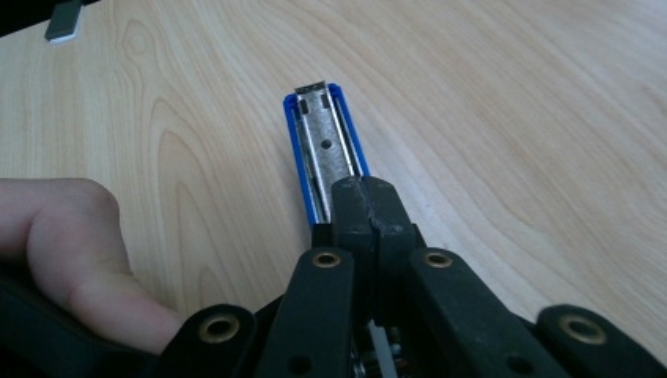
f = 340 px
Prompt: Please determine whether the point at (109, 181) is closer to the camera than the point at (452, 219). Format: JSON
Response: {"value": false}

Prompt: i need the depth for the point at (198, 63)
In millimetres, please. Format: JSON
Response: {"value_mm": 219}

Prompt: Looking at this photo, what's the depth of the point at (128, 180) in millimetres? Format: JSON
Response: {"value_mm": 178}

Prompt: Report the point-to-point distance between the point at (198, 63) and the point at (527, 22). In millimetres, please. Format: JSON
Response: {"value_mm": 202}

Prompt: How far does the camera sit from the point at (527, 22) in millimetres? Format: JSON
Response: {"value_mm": 199}

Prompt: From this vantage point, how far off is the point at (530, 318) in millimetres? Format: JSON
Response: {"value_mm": 122}

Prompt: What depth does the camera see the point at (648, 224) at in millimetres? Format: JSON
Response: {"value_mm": 133}

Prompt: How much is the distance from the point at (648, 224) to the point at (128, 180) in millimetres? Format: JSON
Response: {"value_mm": 236}

